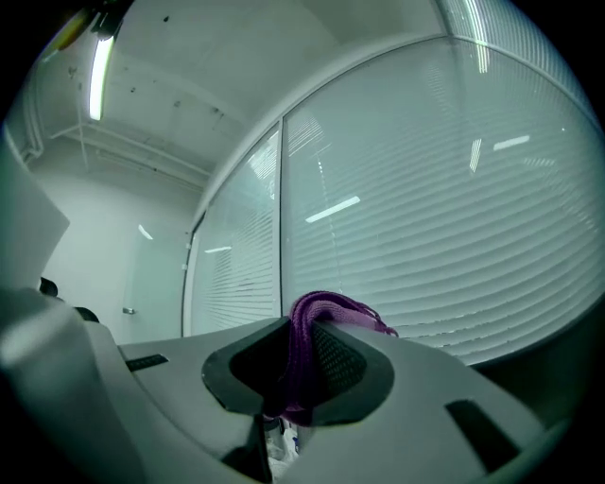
point (214,213) camera depth (centimetres) ... 122.1
closer one (point (303,340), point (252,131)) ... point (303,340)
point (348,212) depth estimate (centimetres) ... 31.9
distance between point (252,131) and point (214,213) (centimetres) ... 87.5
point (410,301) distance from viewpoint (centimetres) ... 19.6
